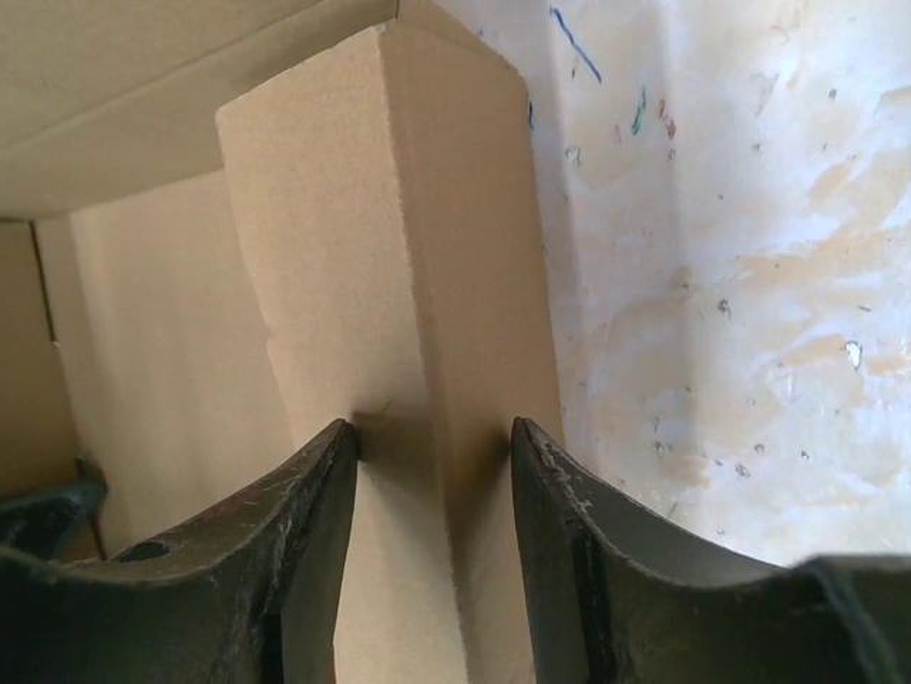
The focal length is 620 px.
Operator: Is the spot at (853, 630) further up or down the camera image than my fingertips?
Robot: Down.
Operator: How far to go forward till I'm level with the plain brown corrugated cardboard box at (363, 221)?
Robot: Approx. 2.4 centimetres.
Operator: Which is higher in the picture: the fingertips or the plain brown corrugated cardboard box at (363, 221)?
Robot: The plain brown corrugated cardboard box at (363, 221).
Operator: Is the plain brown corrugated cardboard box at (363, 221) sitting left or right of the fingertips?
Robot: Left.
